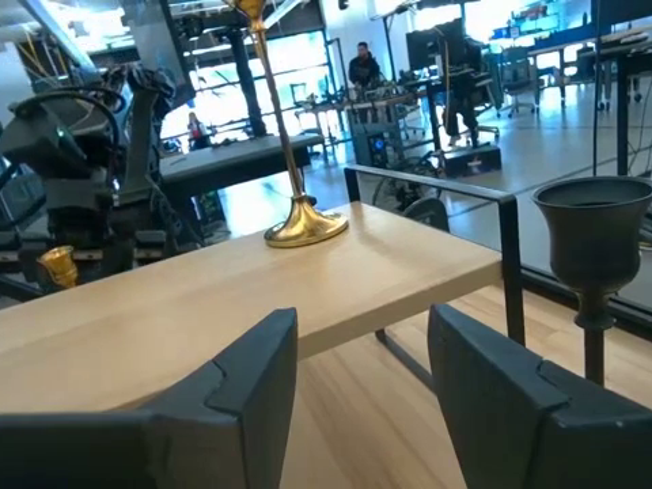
larger camera distance pixel <636, 68> or pixel <68, 189>: pixel <636, 68>
front-most of pixel <181, 348>, pixel <247, 371>: pixel <247, 371>
pixel <8, 57> depth from viewpoint: 4162 millimetres
pixel <223, 342> distance from viewpoint: 214 millimetres
distance camera to pixel <626, 22>: 2219 millimetres
measured distance pixel <247, 371> to pixel <626, 22>: 2888 millimetres
distance pixel <8, 57> to pixel <223, 342>: 5278 millimetres
